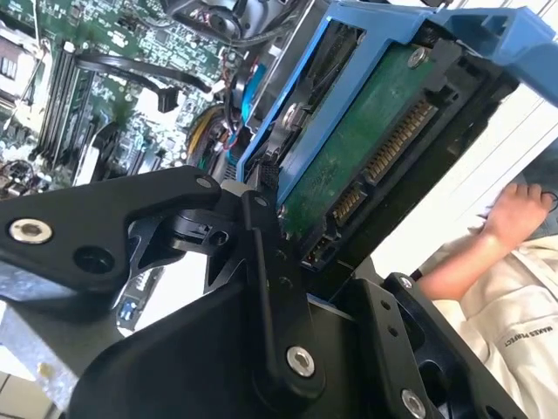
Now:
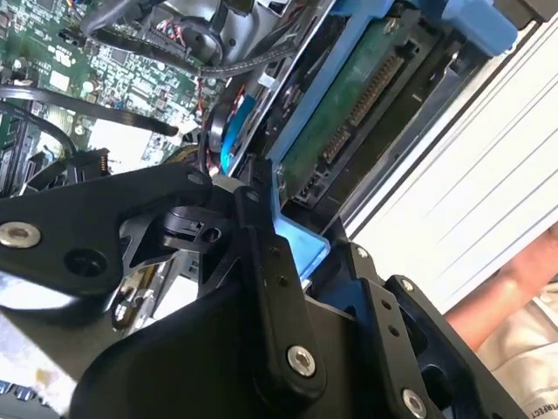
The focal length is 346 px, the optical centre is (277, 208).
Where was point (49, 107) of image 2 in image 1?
[105, 80]
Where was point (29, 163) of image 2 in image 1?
[89, 125]
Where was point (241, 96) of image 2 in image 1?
[256, 65]
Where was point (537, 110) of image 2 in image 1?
hidden
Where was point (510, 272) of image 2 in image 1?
[491, 229]
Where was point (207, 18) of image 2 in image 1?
[229, 7]
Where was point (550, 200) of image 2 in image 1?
[513, 154]
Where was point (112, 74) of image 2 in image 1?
[155, 52]
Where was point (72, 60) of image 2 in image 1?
[125, 42]
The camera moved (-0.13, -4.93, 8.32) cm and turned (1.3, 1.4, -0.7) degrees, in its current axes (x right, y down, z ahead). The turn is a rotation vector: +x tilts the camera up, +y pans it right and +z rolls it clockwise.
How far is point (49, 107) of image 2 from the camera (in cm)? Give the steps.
Same point in image 1: (105, 80)
Lens distortion: small
Corrected for the turn = (105, 80) rotated by (-1.3, -1.4, 0.7) degrees = (97, 85)
Disparity in x = 97 - 49 = 48 px
Pixels from centre = 97 - 277 = -180 px
Depth = (focal length × move right - pixels from centre × move ahead) / disparity = (346 × (-0.13) - (-180) × 8.32) / 48 = (-44.98 - (-1497.6)) / 48 = 1452.62 / 48 = 30.3 cm
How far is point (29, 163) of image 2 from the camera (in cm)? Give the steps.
Same point in image 1: (89, 125)
Lens distortion: small
Corrected for the turn = (89, 125) rotated by (-1.3, -1.4, 0.7) degrees = (80, 130)
Disparity in x = 80 - 29 = 51 px
Pixels from centre = 80 - 277 = -197 px
Depth = (focal length × move right - pixels from centre × move ahead) / disparity = (346 × (-0.13) - (-197) × 8.32) / 51 = (-44.98 - (-1639.04)) / 51 = 1594.06 / 51 = 31.3 cm
